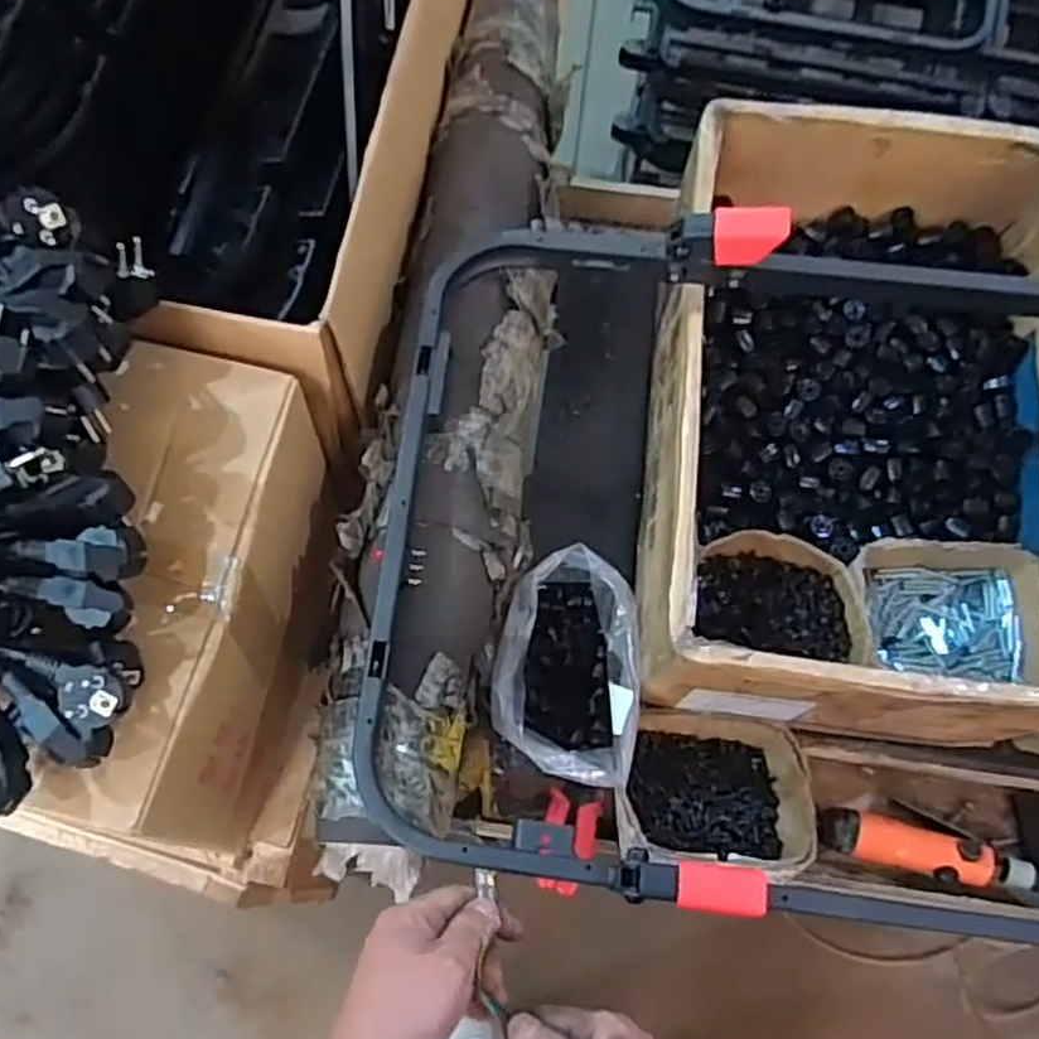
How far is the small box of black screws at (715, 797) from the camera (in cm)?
74.2
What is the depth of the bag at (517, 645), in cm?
74.2
